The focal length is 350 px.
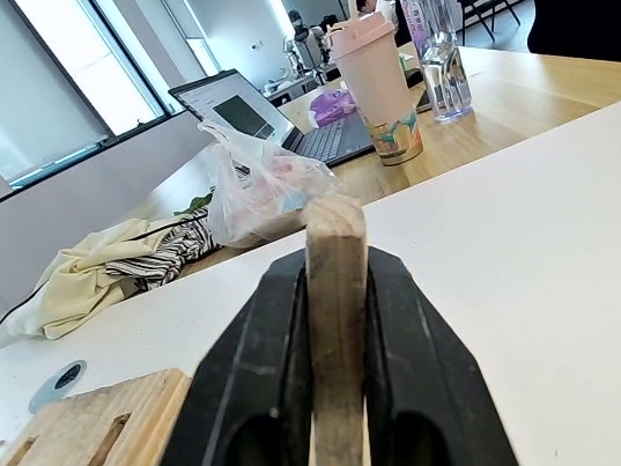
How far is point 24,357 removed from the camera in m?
0.446

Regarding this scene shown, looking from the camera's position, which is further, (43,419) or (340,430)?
(43,419)

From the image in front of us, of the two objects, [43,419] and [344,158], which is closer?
[43,419]

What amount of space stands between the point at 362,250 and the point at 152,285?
0.487 m

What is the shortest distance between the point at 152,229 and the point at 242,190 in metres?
0.197

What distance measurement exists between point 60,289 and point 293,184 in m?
0.324

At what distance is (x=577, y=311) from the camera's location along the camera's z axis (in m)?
0.175

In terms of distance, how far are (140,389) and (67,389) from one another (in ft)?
0.497

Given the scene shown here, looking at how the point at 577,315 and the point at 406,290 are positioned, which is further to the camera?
the point at 577,315

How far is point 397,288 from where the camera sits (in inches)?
2.83

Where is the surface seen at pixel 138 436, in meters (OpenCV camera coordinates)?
(-0.100, 0.118, 0.207)

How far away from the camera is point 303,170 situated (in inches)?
18.81

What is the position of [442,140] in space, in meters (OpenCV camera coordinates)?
(0.184, -0.129, 0.483)

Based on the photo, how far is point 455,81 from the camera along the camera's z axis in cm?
52.2

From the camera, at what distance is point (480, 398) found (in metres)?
0.055

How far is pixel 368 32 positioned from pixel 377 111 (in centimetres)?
8.9

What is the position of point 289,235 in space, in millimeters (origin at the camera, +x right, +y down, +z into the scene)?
(-26, 3, 448)

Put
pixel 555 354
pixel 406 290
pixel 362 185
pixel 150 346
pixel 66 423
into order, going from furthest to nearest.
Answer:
pixel 362 185, pixel 150 346, pixel 66 423, pixel 555 354, pixel 406 290

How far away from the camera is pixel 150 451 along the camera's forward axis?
20.8cm

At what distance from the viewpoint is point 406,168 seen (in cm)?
46.0

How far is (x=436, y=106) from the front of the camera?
551 mm

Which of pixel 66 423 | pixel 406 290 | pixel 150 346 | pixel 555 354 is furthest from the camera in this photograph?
pixel 150 346

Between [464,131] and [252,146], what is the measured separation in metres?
0.293
